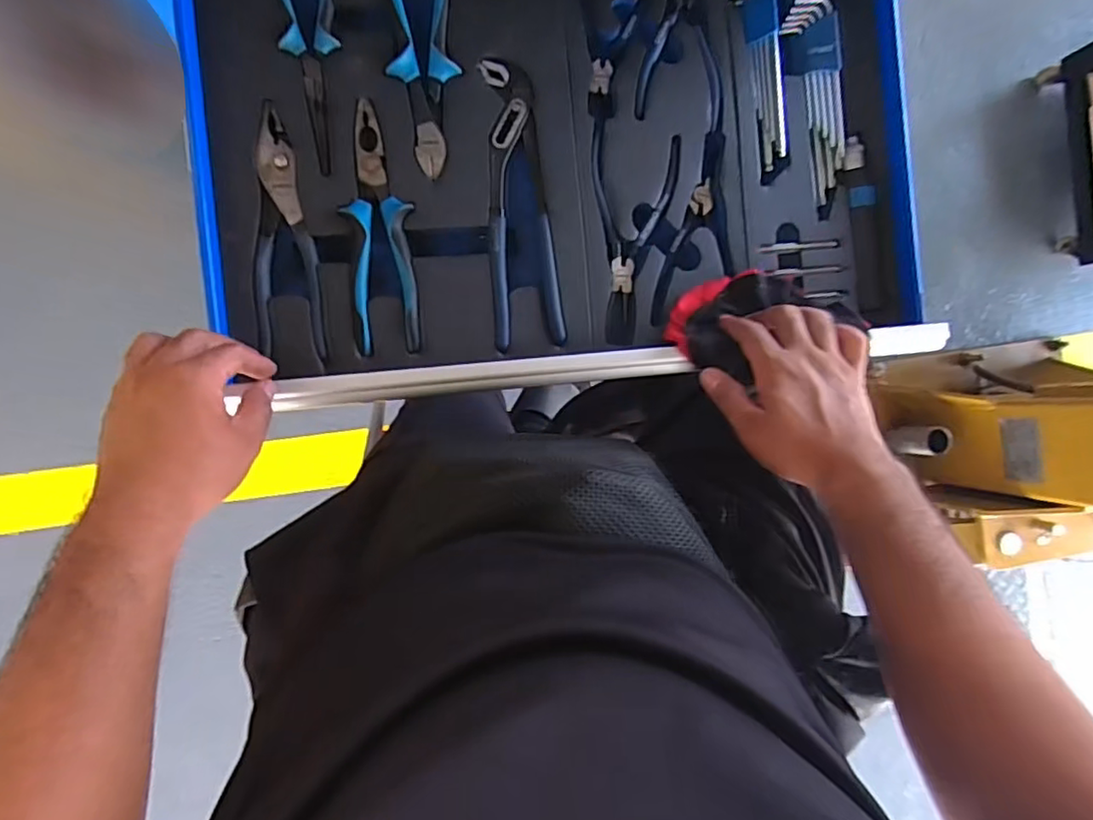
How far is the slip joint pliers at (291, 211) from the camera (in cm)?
48.5
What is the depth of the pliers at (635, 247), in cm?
52.2
